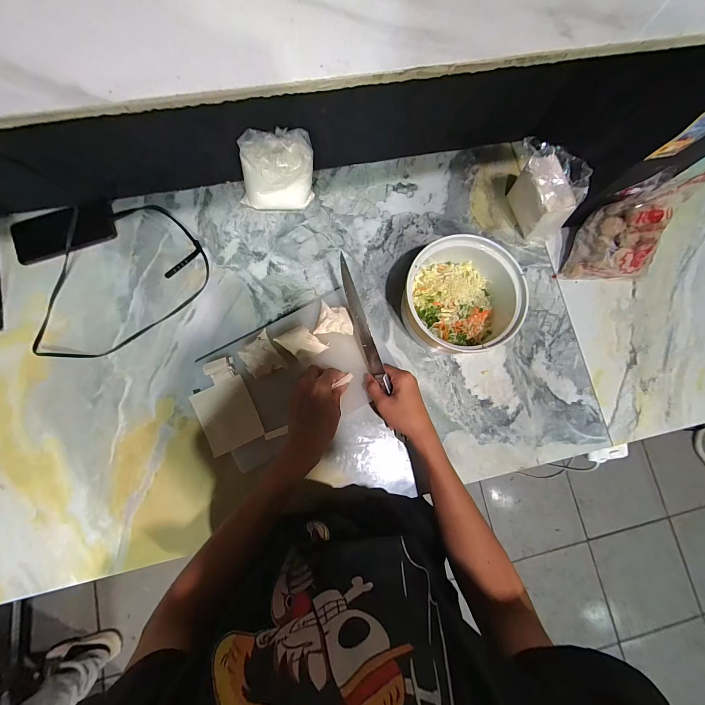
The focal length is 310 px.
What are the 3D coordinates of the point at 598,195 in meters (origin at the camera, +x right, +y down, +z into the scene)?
(0.385, -0.246, 0.485)

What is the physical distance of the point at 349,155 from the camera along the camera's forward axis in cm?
55.4

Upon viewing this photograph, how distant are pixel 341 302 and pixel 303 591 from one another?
0.388m

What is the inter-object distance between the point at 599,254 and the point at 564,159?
161 mm

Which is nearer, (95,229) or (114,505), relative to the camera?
(114,505)

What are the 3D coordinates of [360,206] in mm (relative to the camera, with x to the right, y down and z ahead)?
(14, -266, 566)

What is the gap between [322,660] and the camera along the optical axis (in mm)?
235

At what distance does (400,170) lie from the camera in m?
0.581

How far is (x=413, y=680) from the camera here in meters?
0.214

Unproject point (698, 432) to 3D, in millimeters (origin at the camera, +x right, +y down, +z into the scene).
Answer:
(1479, 341, 1323)

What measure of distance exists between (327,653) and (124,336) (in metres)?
0.509

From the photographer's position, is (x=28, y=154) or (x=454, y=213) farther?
(x=454, y=213)

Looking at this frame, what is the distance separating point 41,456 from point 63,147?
44.7cm

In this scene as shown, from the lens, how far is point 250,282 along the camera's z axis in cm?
53.3

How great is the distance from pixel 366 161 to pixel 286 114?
6.30 inches

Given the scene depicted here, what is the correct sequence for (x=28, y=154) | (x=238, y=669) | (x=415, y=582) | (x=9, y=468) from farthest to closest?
(x=9, y=468) > (x=28, y=154) > (x=415, y=582) > (x=238, y=669)

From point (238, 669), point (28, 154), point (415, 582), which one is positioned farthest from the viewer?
point (28, 154)

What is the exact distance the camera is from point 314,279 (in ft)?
1.772

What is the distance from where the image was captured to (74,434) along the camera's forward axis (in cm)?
47.3

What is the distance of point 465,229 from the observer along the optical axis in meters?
0.567

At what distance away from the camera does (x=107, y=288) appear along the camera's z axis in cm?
51.6

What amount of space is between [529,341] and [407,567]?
16.24 inches

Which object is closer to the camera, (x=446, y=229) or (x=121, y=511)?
(x=121, y=511)
